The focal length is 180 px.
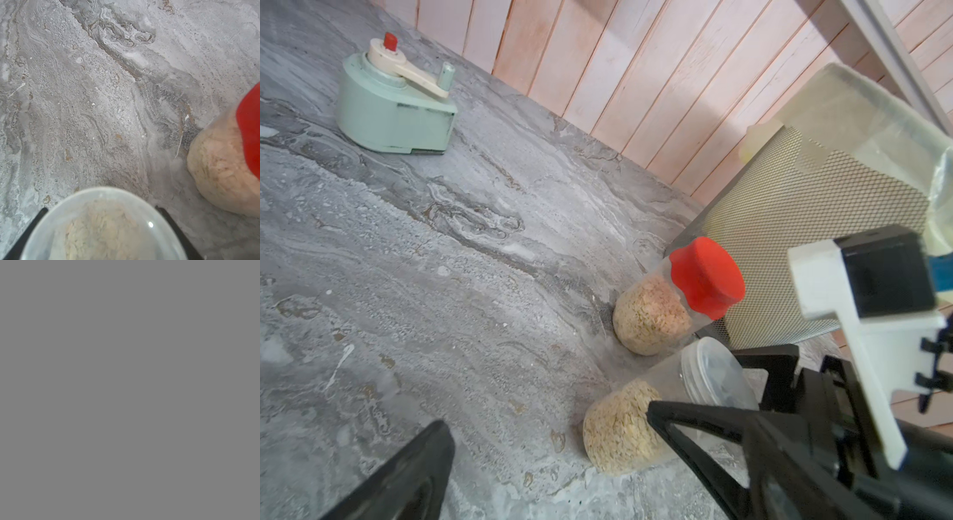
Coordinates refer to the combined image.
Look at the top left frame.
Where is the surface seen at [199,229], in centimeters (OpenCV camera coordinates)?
(2.8, 3.8, 8.3)

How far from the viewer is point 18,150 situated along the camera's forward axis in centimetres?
20.3

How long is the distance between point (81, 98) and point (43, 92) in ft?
0.179

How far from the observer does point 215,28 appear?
25.6cm

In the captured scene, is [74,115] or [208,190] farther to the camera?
[74,115]

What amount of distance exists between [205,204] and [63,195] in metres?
0.142

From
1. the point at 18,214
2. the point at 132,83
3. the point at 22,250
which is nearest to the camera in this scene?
the point at 22,250

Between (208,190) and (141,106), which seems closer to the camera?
(208,190)

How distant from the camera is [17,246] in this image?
0.261 ft

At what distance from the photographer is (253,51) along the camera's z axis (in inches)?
9.62

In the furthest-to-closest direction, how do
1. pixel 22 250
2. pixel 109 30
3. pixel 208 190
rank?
pixel 109 30 > pixel 208 190 > pixel 22 250

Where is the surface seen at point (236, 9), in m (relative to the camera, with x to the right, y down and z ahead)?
(0.148, -0.160, 0.267)

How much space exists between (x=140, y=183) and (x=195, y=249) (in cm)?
10.5

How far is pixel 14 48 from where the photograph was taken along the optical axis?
251 millimetres

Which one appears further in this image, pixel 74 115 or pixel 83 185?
pixel 74 115

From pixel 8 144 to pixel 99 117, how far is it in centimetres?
11.7

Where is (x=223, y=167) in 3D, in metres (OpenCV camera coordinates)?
(0.057, 0.021, 0.124)

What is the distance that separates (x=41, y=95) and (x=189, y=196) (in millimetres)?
206

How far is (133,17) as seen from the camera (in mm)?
265

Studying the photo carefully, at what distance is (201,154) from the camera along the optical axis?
0.495 feet

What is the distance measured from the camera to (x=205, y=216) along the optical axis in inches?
7.35

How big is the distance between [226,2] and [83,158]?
287 millimetres

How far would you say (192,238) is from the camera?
0.088 m
